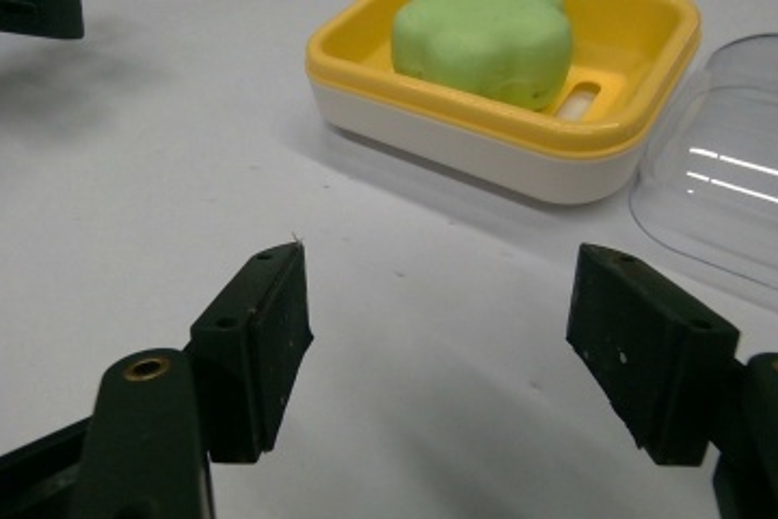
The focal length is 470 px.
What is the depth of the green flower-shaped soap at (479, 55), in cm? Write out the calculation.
True size: about 6.1 cm
Endpoints: (394, 55), (569, 55)
Apparent size = 569 - 394 = 175 px
Distance = focal length * true size / apparent size = 470 * 6.1 / 175 = 16.4 cm
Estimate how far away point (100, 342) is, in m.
0.155
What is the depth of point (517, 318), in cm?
13.9
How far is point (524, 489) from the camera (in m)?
0.112
